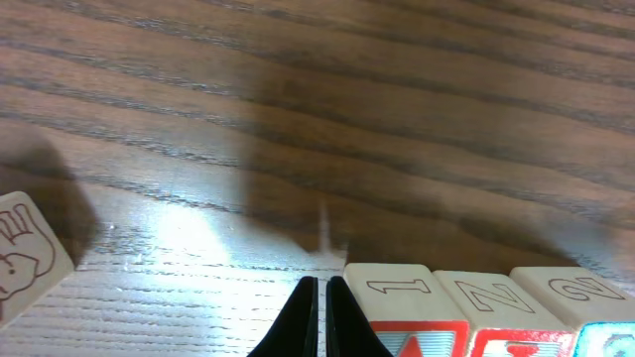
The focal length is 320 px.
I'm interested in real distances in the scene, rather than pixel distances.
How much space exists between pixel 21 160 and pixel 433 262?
0.13 m

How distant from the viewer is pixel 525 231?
114 mm

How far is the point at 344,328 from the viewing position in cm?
6.3

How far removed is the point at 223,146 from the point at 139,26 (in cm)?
3.9

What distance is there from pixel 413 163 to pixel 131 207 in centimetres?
9.0

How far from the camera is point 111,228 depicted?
0.10 meters

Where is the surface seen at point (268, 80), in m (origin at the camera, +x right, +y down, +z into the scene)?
(-0.015, -0.029, 0.094)

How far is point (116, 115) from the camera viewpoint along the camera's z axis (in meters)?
0.09

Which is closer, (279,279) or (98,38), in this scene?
(98,38)

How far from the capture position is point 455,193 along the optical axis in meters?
0.11

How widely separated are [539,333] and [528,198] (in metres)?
0.05

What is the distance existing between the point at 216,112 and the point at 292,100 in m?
0.02

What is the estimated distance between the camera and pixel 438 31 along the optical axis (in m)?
0.10

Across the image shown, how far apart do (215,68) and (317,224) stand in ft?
0.19

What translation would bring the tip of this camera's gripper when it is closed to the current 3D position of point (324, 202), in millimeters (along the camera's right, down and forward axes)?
(3, -26, 10)

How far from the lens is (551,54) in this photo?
0.10m

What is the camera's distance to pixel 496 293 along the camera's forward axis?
0.10 metres

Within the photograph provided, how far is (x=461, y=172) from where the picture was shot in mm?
106

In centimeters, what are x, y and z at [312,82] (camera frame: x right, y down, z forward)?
(-0.2, -2.8, 9.5)

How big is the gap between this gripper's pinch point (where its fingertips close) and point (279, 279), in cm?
2.0

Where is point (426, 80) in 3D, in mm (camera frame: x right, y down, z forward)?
(32, -30, 98)

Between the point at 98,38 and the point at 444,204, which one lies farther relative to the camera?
the point at 444,204

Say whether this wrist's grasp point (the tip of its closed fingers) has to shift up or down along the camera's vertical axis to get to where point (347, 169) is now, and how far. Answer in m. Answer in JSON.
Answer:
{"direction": "up", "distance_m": 0.037}

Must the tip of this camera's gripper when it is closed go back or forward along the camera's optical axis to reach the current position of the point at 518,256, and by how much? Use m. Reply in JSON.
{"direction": "forward", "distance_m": 0.021}
